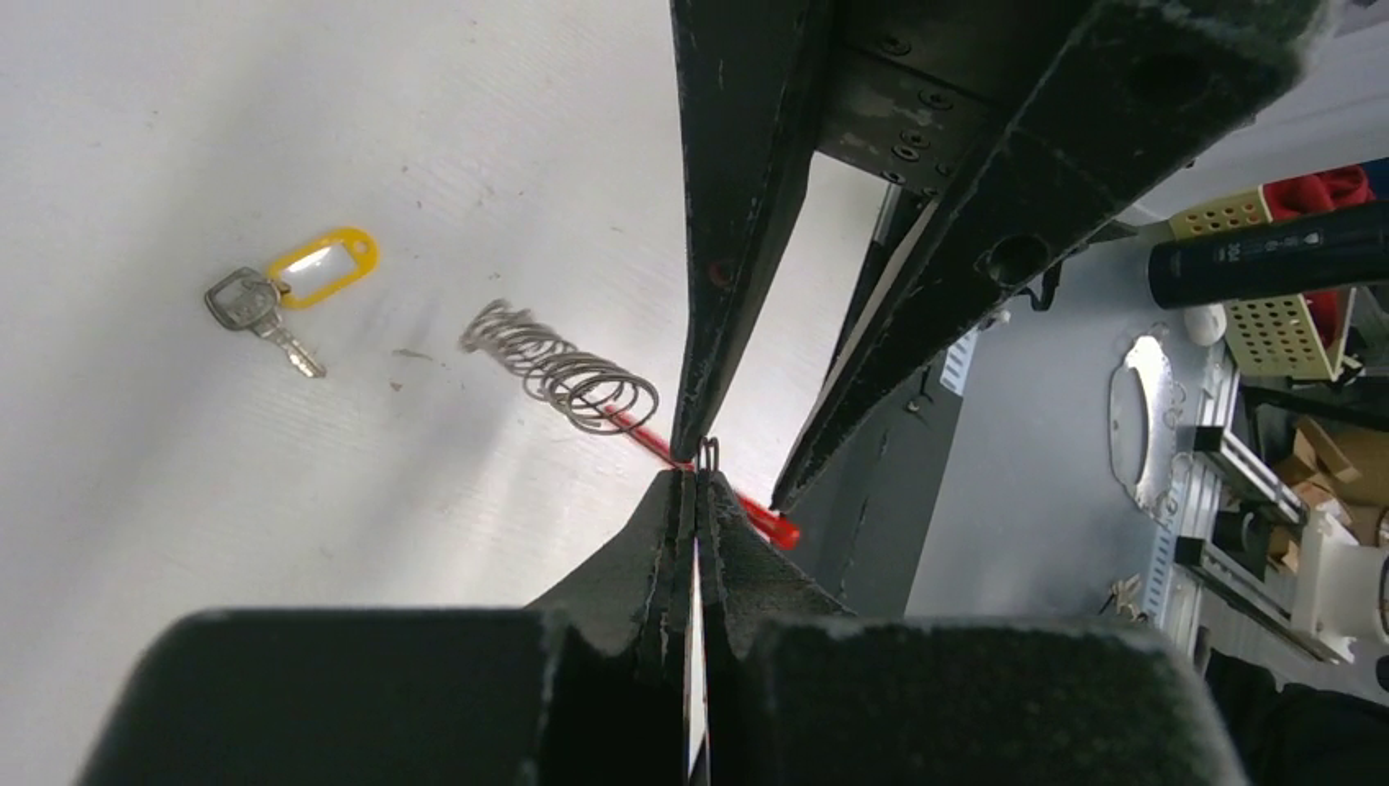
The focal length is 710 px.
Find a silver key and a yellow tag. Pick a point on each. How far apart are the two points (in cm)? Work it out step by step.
Silver key: at (243, 298), depth: about 29.0 cm
Yellow tag: at (334, 261), depth: about 31.1 cm
Gap across the image: about 3.3 cm
Depth gap = 31.1 - 29.0 = 2.1 cm
Total distance = sqrt(gap across the image^2 + depth gap^2) = sqrt(3.3^2 + 2.1^2) = 3.9 cm
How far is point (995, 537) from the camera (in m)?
0.564
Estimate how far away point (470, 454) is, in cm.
34.1
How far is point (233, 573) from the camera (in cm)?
28.8
